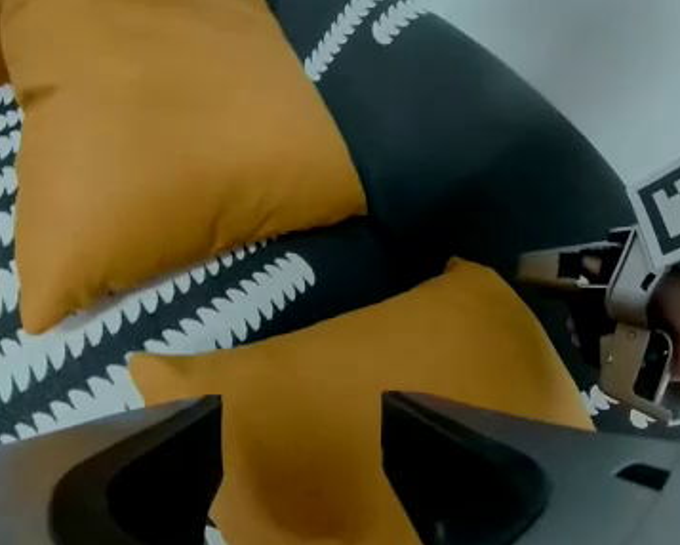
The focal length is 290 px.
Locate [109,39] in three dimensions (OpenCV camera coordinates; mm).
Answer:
(-174, -183, 141)

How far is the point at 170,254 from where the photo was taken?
188mm

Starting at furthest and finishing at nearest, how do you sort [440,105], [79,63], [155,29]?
[440,105], [155,29], [79,63]

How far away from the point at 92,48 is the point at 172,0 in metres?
0.118

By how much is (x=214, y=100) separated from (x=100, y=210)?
127 millimetres

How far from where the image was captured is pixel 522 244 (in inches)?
13.45

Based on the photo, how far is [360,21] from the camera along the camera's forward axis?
352 mm

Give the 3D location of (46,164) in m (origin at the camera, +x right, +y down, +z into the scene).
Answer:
(-0.174, -0.064, 0.114)

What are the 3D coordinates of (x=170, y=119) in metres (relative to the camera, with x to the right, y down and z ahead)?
(-0.118, -0.109, 0.166)

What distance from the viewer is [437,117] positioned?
351 millimetres

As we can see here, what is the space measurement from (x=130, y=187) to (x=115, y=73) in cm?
9.4

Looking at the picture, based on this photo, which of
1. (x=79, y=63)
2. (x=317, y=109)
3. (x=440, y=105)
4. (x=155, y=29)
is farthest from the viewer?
(x=440, y=105)

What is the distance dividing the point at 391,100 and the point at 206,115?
281mm

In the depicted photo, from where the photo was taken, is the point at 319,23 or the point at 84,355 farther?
the point at 319,23

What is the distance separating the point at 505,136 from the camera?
32.4 centimetres

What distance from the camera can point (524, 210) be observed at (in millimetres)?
333

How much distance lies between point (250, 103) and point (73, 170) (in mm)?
156

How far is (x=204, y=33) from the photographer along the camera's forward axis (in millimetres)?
202

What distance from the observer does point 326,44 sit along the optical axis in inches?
15.05

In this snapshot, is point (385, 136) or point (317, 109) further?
point (385, 136)

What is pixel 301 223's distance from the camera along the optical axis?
0.996 feet

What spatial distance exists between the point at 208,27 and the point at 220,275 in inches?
9.72

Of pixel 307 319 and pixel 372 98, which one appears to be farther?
pixel 372 98
